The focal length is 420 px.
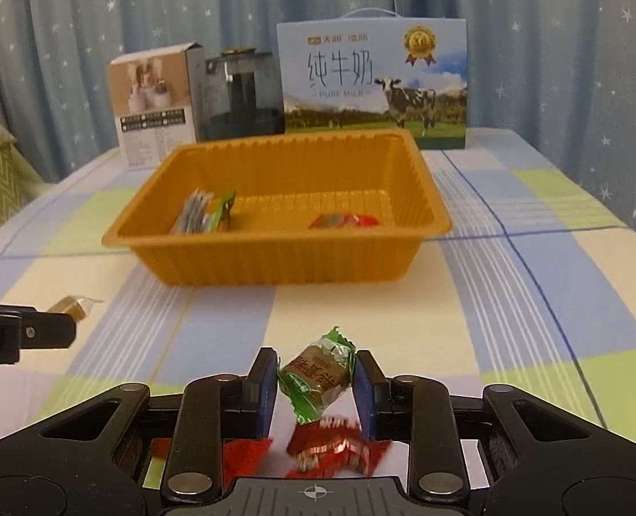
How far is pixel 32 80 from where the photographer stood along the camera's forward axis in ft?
3.656

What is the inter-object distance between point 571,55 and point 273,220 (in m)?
0.660

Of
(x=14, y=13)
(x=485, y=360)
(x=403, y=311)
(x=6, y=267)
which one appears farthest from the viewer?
(x=14, y=13)

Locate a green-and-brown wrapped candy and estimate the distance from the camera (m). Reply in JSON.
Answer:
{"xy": [318, 374], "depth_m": 0.136}

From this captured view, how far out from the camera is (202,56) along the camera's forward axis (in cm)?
65.2

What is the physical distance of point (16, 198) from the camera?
3.520 ft

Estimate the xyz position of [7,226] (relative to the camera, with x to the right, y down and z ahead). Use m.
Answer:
(-0.459, -0.047, 0.511)

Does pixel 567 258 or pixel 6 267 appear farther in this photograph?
pixel 6 267

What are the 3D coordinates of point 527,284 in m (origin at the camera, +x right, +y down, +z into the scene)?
(0.179, 0.022, 0.335)

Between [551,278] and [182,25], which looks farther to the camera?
[182,25]

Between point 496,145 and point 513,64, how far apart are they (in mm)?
217

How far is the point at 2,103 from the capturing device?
117.1 centimetres

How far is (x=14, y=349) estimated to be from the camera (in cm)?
13.0

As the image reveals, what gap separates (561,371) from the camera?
0.819 feet

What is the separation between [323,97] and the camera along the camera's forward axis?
0.598m

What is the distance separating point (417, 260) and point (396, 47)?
1.160ft

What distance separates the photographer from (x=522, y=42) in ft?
2.218

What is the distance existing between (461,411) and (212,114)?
0.609m
